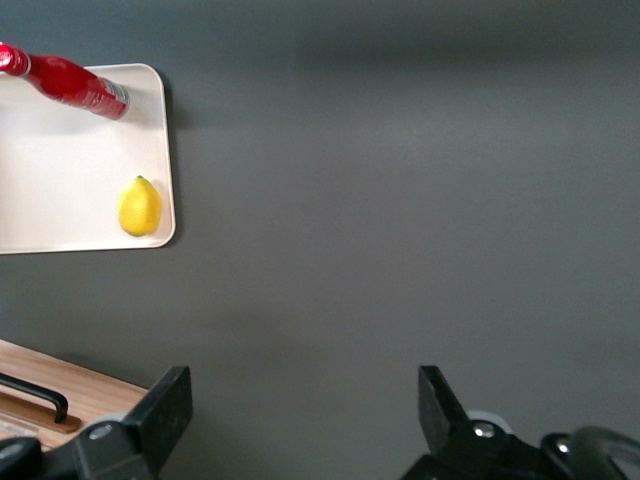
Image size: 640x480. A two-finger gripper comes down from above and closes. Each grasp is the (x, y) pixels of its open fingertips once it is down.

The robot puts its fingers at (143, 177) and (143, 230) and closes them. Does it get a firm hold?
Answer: No

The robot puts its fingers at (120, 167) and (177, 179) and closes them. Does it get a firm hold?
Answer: No

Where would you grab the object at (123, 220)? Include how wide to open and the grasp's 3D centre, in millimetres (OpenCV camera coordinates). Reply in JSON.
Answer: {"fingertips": [[114, 207], [173, 211]], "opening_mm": 88, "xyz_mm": [-265, -46, 561]}

